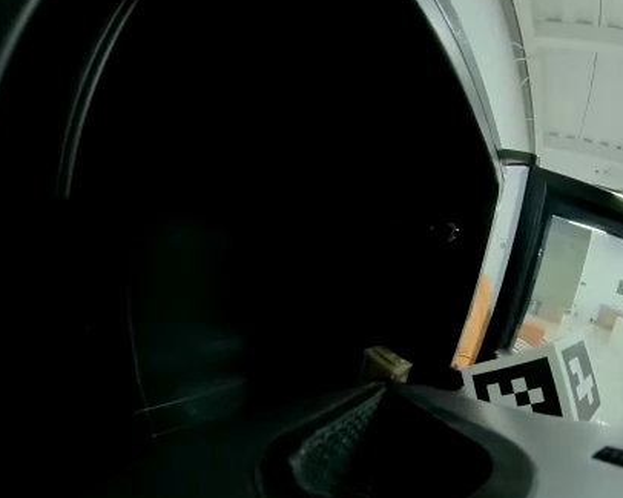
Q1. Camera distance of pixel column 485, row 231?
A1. Looks like 0.216 m.

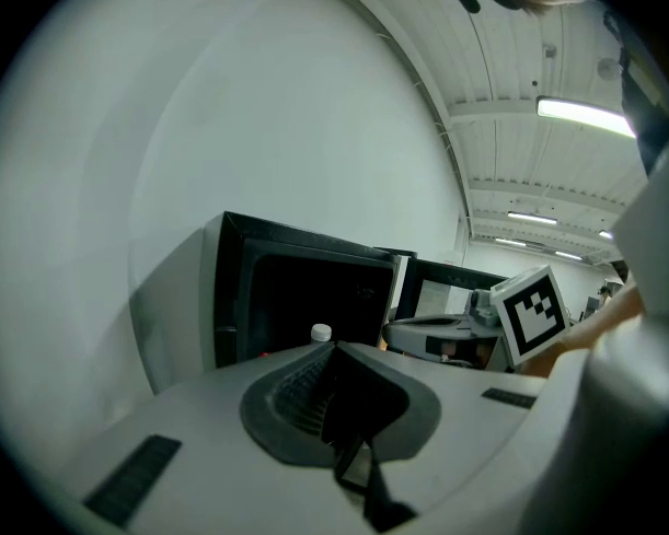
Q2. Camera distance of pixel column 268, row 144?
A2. Looks like 0.414 m.

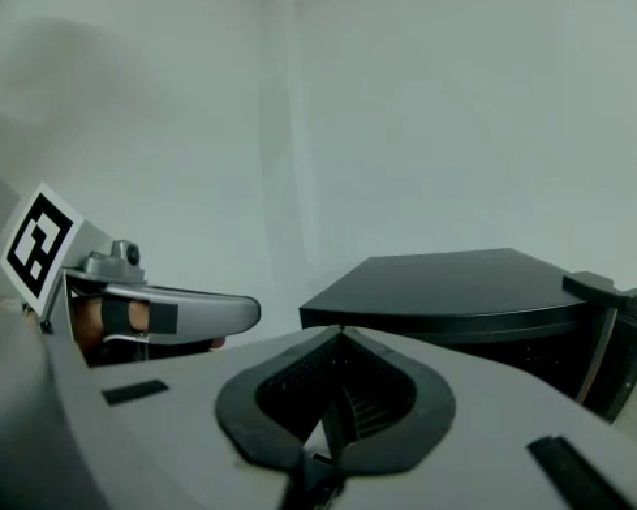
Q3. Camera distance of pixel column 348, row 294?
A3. Looks like 0.282 m.

